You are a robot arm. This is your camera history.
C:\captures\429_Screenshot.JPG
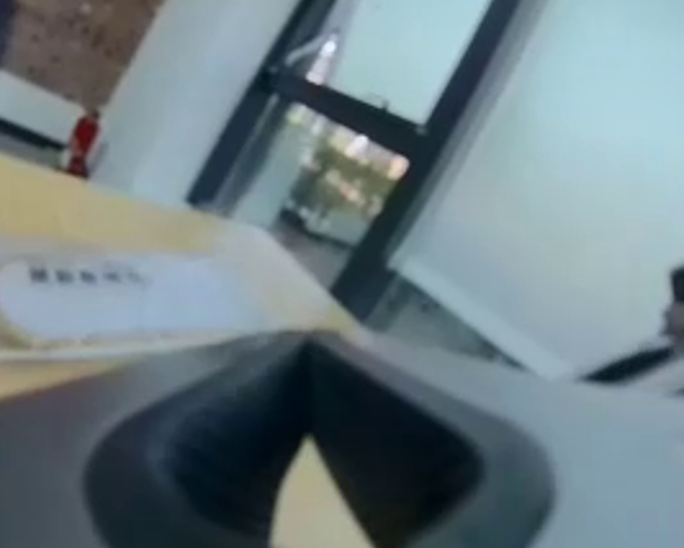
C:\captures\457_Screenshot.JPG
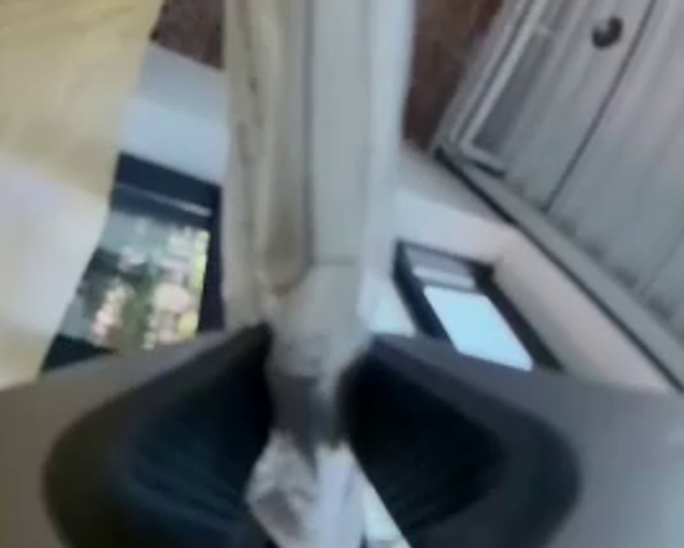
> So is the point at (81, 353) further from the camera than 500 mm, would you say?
yes
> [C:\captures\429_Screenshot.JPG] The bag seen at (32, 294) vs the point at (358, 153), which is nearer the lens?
bag seen at (32, 294)
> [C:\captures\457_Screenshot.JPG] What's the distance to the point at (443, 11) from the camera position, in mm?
2308
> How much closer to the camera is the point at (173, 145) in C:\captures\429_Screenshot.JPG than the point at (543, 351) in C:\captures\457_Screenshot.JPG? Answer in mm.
521
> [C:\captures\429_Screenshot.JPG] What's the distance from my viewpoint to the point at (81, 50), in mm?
1745
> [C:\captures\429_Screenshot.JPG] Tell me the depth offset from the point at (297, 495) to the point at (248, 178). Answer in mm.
1423
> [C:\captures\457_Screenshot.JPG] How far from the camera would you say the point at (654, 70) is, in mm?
1694
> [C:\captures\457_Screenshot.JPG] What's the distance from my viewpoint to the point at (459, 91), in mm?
2719
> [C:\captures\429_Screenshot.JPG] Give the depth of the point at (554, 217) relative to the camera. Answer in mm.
875
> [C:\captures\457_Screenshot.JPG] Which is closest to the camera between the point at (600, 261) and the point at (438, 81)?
point at (600, 261)
